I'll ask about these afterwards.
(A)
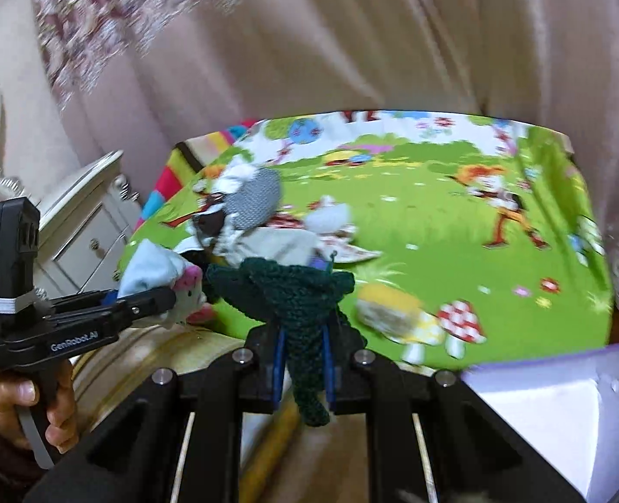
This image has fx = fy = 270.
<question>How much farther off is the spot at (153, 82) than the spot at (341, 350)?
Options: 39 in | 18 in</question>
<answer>18 in</answer>
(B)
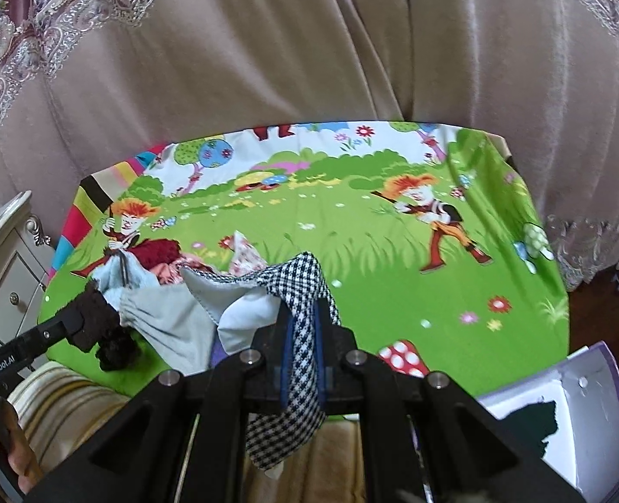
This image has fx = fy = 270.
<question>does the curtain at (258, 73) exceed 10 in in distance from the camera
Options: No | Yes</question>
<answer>Yes</answer>
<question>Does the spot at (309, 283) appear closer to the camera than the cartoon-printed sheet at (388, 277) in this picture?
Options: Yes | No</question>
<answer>Yes</answer>
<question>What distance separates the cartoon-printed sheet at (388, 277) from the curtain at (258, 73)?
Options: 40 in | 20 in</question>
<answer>20 in</answer>
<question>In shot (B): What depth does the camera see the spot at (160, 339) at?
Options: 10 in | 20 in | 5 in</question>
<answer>10 in</answer>
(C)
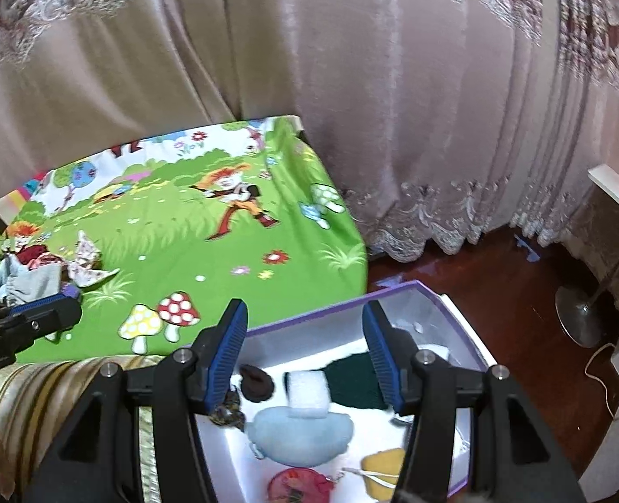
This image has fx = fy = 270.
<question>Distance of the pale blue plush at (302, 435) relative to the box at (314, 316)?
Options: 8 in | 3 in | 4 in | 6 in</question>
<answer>6 in</answer>
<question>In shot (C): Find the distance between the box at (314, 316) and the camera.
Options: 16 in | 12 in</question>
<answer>12 in</answer>
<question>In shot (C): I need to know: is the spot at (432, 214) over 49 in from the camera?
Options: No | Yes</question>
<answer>No</answer>
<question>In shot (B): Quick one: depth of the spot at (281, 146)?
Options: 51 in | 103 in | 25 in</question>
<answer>25 in</answer>
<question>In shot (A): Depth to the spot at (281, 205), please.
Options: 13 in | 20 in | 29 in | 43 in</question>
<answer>20 in</answer>
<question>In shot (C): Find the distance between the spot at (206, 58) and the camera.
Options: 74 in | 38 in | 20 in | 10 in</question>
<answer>20 in</answer>
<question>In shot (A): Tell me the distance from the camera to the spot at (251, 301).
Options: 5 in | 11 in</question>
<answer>5 in</answer>
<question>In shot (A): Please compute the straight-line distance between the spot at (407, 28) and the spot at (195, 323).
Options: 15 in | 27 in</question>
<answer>27 in</answer>
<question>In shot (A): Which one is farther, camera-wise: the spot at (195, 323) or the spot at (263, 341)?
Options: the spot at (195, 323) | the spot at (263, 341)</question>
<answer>the spot at (195, 323)</answer>
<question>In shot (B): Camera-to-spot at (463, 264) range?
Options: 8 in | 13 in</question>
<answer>13 in</answer>
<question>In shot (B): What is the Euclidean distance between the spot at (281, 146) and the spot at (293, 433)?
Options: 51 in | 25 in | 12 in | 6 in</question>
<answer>25 in</answer>
